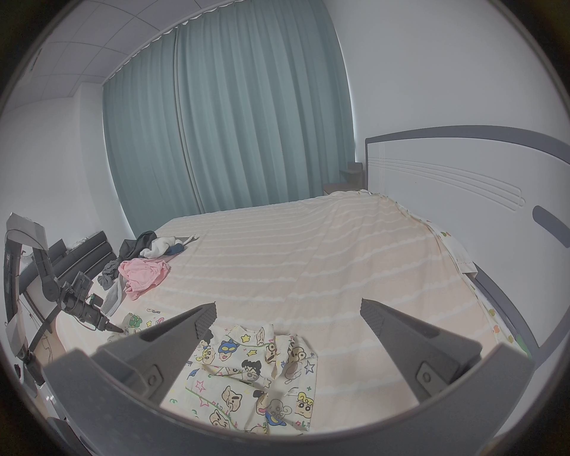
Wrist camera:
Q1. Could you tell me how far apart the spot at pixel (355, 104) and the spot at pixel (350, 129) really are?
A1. 25.2 cm

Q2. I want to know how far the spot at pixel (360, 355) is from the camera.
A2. 22.4 cm

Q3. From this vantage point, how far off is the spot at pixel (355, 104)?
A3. 108.1 cm

